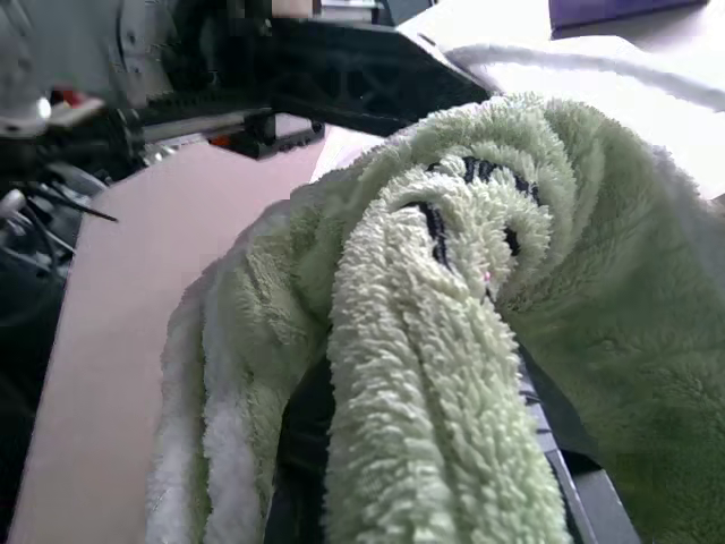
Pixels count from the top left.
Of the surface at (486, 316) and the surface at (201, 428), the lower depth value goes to the surface at (486, 316).
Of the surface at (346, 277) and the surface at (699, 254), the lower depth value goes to the surface at (346, 277).
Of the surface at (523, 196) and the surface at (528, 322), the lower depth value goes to the surface at (523, 196).
